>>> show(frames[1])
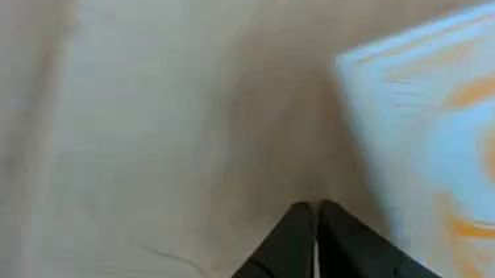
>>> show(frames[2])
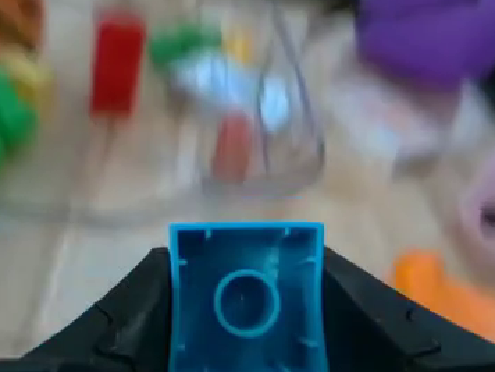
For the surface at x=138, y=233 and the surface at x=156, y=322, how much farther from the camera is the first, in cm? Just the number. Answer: 15.9
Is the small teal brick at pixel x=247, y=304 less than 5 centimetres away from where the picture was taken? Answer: No
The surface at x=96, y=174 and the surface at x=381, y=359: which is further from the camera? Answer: surface at x=96, y=174
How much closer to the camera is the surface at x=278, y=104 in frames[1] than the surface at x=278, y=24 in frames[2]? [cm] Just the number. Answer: 42.5
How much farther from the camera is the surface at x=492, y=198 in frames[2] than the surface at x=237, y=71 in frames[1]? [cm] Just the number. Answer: 17.7
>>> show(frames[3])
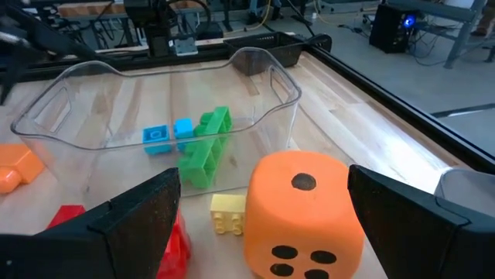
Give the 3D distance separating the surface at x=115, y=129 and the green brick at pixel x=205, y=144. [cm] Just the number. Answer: 22.7
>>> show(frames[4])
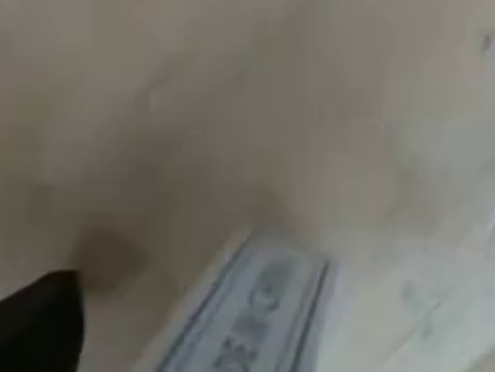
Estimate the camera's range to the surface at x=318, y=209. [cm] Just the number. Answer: 12.5
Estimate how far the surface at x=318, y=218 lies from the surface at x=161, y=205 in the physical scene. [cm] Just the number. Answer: 2.9
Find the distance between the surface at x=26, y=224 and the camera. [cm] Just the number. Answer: 11.8
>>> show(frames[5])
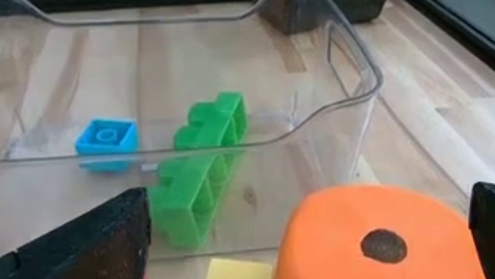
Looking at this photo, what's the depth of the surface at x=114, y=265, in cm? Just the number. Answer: 8.7
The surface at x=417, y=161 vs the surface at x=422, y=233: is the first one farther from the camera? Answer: Yes
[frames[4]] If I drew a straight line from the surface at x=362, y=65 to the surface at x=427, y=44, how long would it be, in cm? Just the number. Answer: 1.2
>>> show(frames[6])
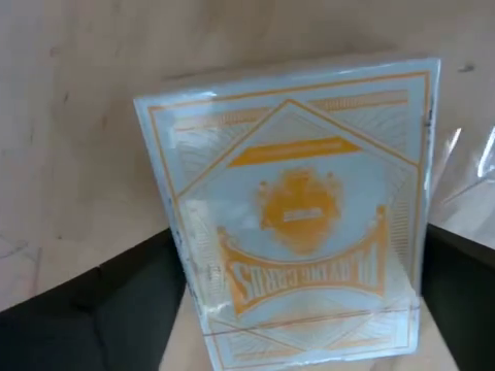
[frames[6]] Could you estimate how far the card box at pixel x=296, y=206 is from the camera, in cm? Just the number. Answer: 8.2
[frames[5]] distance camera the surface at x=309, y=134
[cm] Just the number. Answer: 23.4
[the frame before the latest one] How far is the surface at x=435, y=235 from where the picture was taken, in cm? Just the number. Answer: 18.7
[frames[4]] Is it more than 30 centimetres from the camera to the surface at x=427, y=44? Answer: No
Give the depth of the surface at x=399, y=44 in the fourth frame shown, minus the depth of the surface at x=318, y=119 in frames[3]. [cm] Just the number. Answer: -28.4
